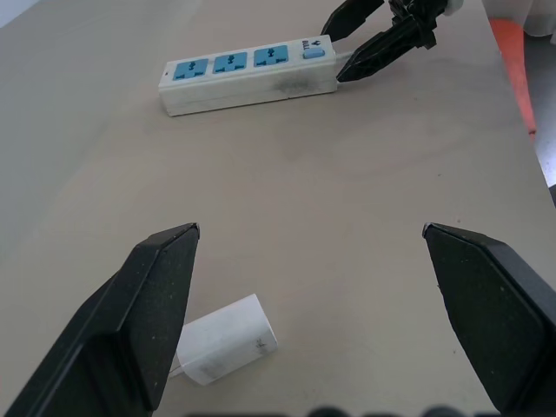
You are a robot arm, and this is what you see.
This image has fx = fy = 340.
As for the white charger near (225, 340) and the point at (232, 159), the farther away is the point at (232, 159).
Between the point at (215, 340) and the point at (175, 332), the one closer to the camera is the point at (175, 332).
The distance of the white charger near (225, 340) from the point at (232, 159) is about 0.175 meters.
Of the point at (407, 387) and the point at (344, 175), the lower depth value goes to the point at (407, 387).
Between the point at (175, 332) and the point at (407, 387), the distance is 0.142 meters.
